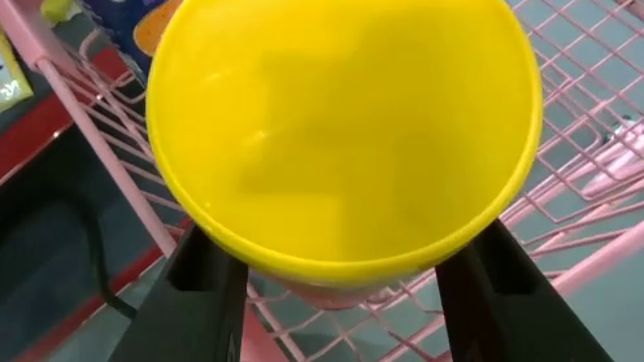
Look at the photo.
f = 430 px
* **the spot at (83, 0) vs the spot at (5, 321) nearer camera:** The spot at (83, 0)
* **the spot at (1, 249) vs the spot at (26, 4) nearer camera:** The spot at (26, 4)
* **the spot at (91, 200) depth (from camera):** 35.9 inches
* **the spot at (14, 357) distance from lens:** 35.2 inches
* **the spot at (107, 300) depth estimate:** 33.7 inches
